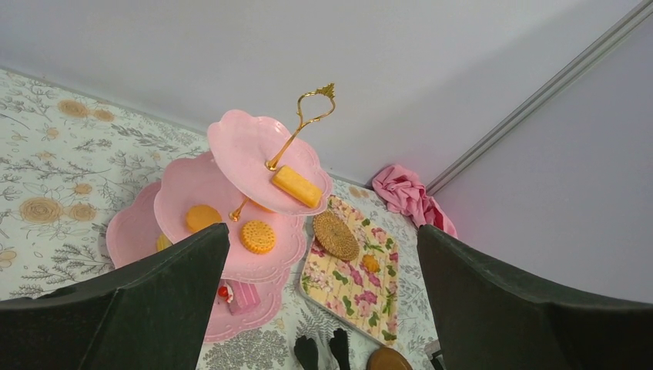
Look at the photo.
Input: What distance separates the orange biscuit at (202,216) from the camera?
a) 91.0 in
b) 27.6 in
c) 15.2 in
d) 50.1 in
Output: c
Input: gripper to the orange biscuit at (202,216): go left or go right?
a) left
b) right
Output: a
